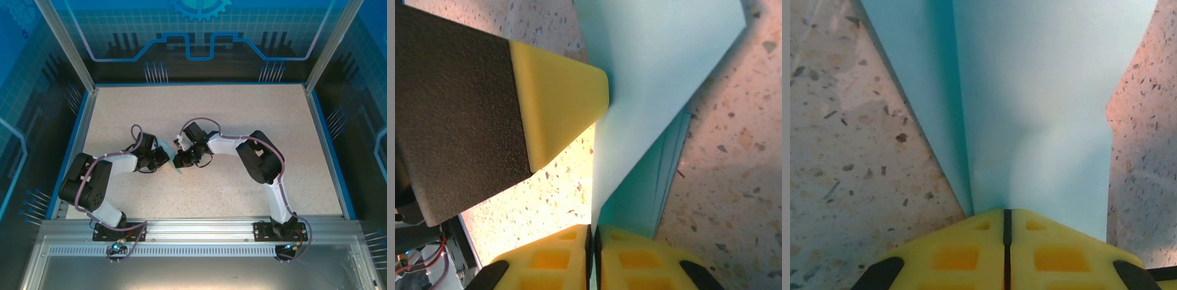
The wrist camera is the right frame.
How much do the fingers need to go left or right to get in line with the creased light blue paper sheet @ (1044, 37)? Measure in m. Positive means right.
0.010
In gripper-forward terms, how far away is the creased light blue paper sheet @ (1044, 37) from the tips? Measure in m.
0.021
